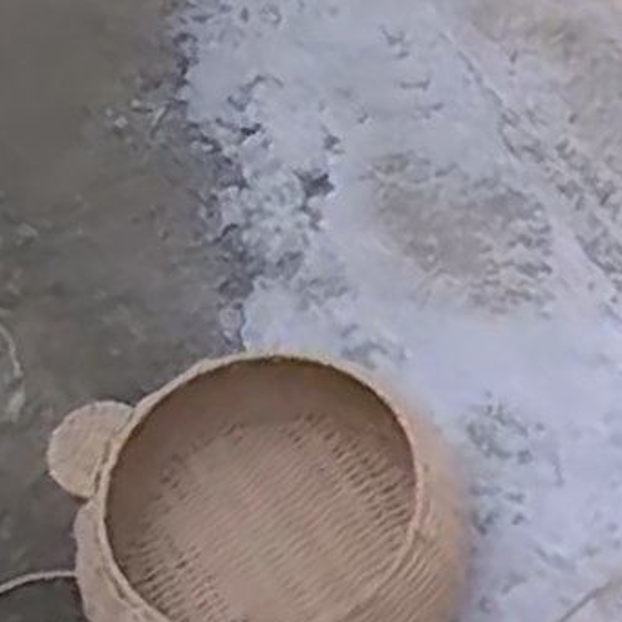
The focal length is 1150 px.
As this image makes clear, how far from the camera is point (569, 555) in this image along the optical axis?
3.301 feet

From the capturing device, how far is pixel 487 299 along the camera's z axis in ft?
3.924

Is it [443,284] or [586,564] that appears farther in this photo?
[443,284]

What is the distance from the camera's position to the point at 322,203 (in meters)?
1.287

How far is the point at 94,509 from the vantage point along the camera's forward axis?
0.903m

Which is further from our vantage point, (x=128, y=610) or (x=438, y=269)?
(x=438, y=269)

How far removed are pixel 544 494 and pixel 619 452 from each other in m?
0.083

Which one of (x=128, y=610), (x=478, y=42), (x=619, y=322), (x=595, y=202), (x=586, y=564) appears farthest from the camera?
(x=478, y=42)

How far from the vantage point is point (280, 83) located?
55.85 inches

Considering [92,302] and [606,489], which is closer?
[606,489]

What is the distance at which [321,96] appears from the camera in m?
1.401

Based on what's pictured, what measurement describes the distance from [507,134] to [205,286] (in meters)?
0.419

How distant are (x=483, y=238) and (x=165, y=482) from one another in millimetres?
448

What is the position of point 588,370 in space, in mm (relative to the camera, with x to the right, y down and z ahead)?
(266, 56, 1122)

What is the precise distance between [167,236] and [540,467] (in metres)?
0.470

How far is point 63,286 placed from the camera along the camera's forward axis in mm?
1208

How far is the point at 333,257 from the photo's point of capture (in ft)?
4.074

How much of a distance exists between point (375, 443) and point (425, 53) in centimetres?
61.3

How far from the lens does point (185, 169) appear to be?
1328mm

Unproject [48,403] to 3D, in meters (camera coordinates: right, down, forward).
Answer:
(-0.258, 0.090, 1.131)

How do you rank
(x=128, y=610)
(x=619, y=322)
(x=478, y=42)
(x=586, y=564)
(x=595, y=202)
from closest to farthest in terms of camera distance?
(x=128, y=610) → (x=586, y=564) → (x=619, y=322) → (x=595, y=202) → (x=478, y=42)

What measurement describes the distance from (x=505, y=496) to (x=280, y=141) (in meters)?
0.521

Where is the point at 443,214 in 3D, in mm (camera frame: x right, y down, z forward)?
(147, -107, 1277)
